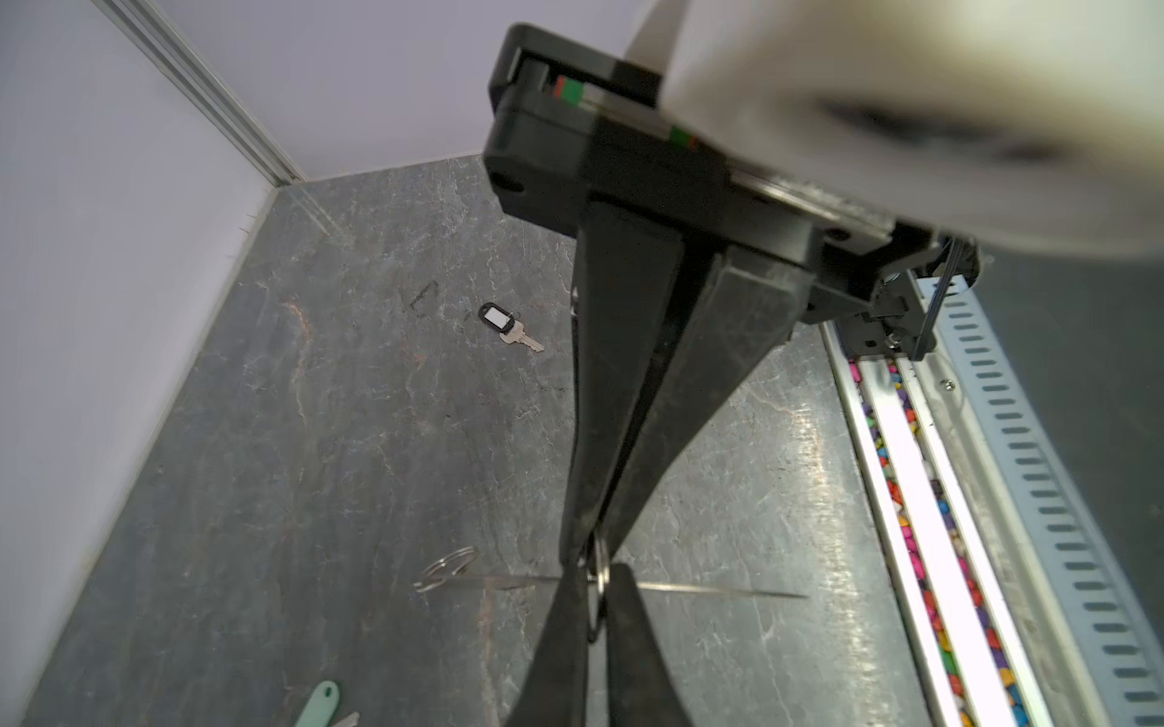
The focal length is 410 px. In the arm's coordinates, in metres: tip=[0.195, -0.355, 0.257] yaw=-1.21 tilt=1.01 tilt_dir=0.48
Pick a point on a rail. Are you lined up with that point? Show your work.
Rail: pixel (910, 477)
Going straight down, the gripper lands at: (588, 589)
Gap right in the picture: about 0.203 m
Gap up in the picture: about 0.080 m
Picture right, in the arm's axes = (cos(yaw), sin(yaw)) = (cos(-1.21), sin(-1.21)) = (0.353, -0.936)
Picture up, in the arm's axes = (-sin(yaw), cos(yaw)) = (0.936, 0.353)
Move = gap right * picture right + gap up * picture up = 0.203 * (0.353, -0.936) + 0.080 * (0.936, 0.353) = (0.147, -0.162) m
Goal = tip + move = (0.195, -0.355) + (0.147, -0.162) = (0.342, -0.517) m
Distance to move = sqrt(0.147^2 + (-0.162)^2) = 0.219 m
Lined up (within 0.02 m)? 0.219 >= 0.02, so no
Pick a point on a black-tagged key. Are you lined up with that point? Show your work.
Black-tagged key: pixel (505, 324)
Going straight down, the gripper lands at: (588, 589)
Gap right in the picture: about -0.135 m
Gap up in the picture: about 0.249 m
Picture right, in the arm's axes = (cos(yaw), sin(yaw)) = (cos(-1.21), sin(-1.21)) = (0.353, -0.936)
Picture up, in the arm's axes = (-sin(yaw), cos(yaw)) = (0.936, 0.353)
Move = gap right * picture right + gap up * picture up = -0.135 * (0.353, -0.936) + 0.249 * (0.936, 0.353) = (0.185, 0.214) m
Goal = tip + move = (0.195, -0.355) + (0.185, 0.214) = (0.380, -0.141) m
Distance to move = sqrt(0.185^2 + 0.214^2) = 0.283 m
Lined up (within 0.02 m)? 0.283 >= 0.02, so no
